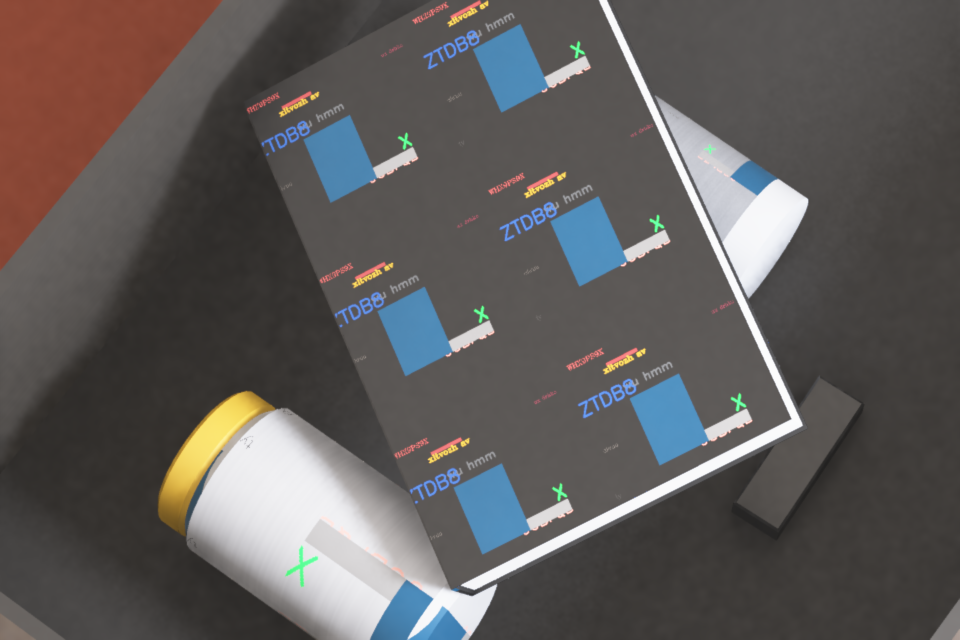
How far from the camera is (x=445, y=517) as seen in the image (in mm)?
1632

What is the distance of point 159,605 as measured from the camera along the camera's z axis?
175.2 centimetres

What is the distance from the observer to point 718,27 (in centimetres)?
183.7

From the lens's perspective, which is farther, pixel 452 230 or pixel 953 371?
pixel 953 371

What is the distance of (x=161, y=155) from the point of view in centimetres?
169.4

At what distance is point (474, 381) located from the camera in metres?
1.638

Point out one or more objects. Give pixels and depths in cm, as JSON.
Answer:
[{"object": "jar", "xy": [310, 529], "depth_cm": 166.2}]

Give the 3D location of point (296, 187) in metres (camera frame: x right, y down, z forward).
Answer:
(-0.077, -0.056, 1.677)

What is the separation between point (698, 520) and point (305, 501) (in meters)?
0.196

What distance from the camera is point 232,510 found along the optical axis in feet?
5.486

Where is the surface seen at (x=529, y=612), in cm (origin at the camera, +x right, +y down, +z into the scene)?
(2.2, 12.9, 175.0)

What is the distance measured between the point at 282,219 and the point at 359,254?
15.2 centimetres

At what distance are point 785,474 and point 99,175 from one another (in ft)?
1.108

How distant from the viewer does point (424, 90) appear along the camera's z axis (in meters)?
1.666

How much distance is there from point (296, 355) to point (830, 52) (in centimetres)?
28.4

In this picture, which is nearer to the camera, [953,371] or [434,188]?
[434,188]

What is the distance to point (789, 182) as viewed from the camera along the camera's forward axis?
181.3 cm
